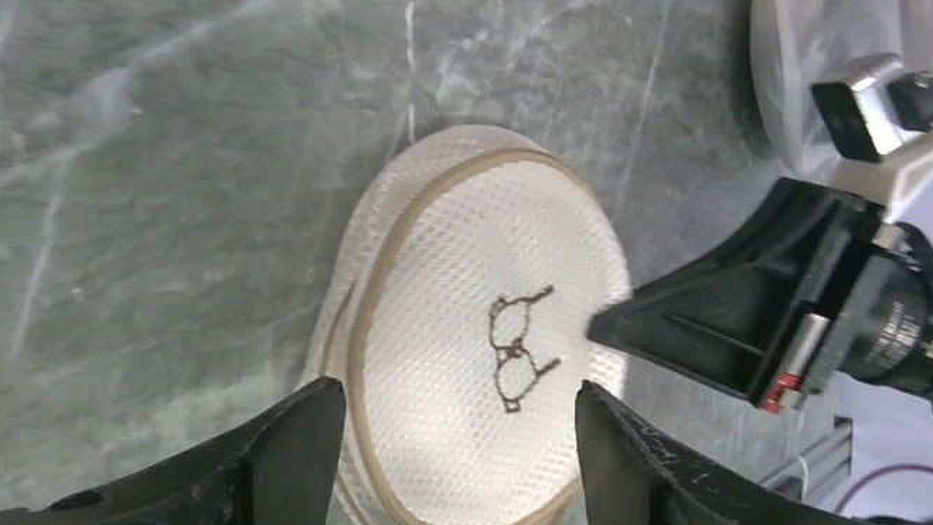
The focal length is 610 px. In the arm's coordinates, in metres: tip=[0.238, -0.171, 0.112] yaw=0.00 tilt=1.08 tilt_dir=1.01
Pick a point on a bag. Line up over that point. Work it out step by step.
Bag: at (827, 19)
Spot straight below the gripper: (268, 357)
Gap right in the picture ≈ 0.327 m
Gap up in the picture ≈ 0.200 m
Picture right, in the arm's axes = (cos(yaw), sin(yaw)) = (cos(0.00), sin(0.00)) = (1.000, 0.000)
Picture up, in the arm's axes = (-sin(yaw), cos(yaw)) = (0.000, 1.000)
Move = gap right * picture right + gap up * picture up = 0.327 * (1.000, 0.000) + 0.200 * (0.000, 1.000) = (0.327, 0.200) m
New position = tip + move = (0.238, -0.171) + (0.327, 0.200) = (0.565, 0.029) m
Length of the move = sqrt(0.327^2 + 0.200^2) = 0.383 m
Already lined up (within 0.02 m)? 0.383 >= 0.02, so no
